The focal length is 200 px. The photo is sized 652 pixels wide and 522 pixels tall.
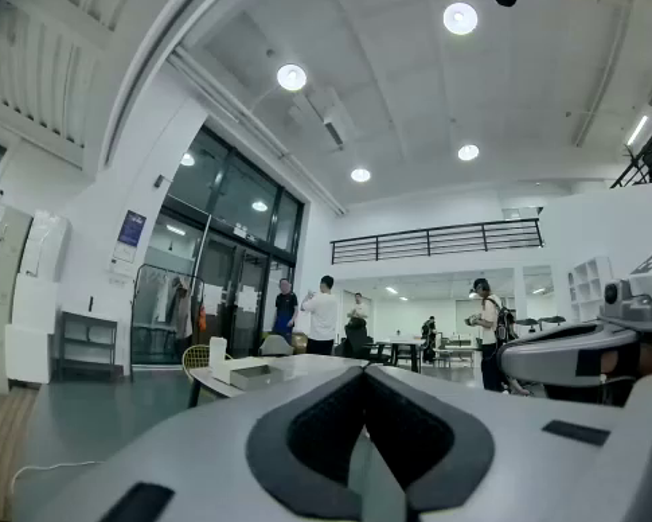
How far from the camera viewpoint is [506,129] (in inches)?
129.39

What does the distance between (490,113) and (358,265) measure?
517.5 cm

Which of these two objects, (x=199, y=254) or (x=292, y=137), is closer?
(x=199, y=254)

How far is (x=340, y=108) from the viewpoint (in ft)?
11.77

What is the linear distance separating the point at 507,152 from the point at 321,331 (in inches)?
248.96

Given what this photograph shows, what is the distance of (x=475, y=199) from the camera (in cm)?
447.3

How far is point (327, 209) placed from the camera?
20.794 ft

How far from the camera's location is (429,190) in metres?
5.44

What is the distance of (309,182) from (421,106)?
3324 mm

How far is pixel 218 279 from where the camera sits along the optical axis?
11.948 ft

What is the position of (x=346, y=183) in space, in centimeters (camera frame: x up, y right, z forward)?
(241.8, 57.9, 611.4)

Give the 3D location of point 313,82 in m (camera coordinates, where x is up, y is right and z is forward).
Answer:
(3.589, -0.379, 3.413)

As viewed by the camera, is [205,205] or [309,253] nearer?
[205,205]

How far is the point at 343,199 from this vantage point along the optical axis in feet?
21.95

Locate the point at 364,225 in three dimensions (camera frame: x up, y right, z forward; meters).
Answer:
(1.090, 1.157, 6.014)

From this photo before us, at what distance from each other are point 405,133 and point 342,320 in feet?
18.59

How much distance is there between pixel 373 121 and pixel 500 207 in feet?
13.01

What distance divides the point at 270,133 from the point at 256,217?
1818 mm

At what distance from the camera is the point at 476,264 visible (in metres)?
3.96

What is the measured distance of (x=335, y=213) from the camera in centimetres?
666.0

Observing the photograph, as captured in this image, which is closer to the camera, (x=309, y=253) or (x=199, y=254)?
(x=199, y=254)
